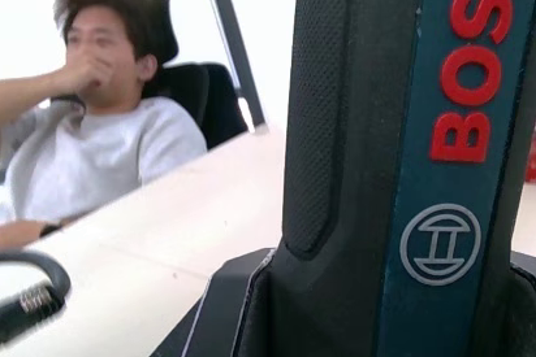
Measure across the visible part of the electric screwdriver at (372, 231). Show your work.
Physical size ≈ 3.3 cm
Endpoints: (282, 223), (510, 244)
Size in pixels = √((510 - 282)² + (244 - 223)²) = 229 px
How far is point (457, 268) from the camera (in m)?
0.068
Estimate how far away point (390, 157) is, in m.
0.063
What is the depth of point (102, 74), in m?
0.896
